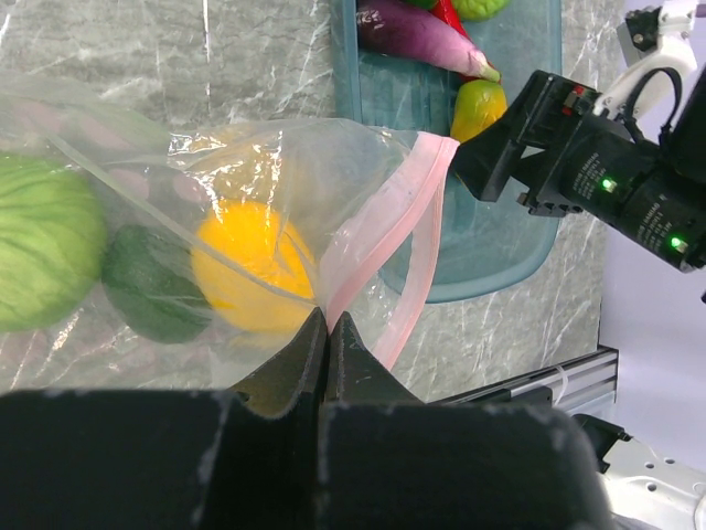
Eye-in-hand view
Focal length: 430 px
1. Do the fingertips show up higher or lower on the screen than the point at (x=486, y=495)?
higher
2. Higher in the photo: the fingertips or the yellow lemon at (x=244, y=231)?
the yellow lemon at (x=244, y=231)
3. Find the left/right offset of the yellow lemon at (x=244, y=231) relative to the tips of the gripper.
5.8 centimetres left
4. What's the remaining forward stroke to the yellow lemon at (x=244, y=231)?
9.5 centimetres
